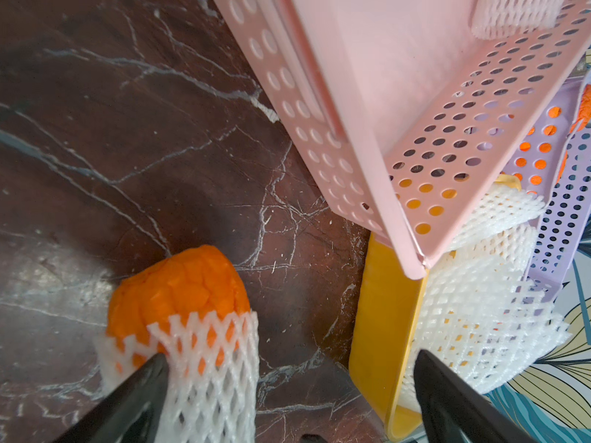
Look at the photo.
**Would the pink basket at 393,96 be too far for the gripper if its fingertips can move just 400 mm? Answer yes or no.**
No

**How should the pink basket at 393,96 be displaced, using the camera's left/right, up/down and forward/back directions, so that it sits where the orange at 194,282 is?**
Left 125 mm / down 119 mm / back 98 mm

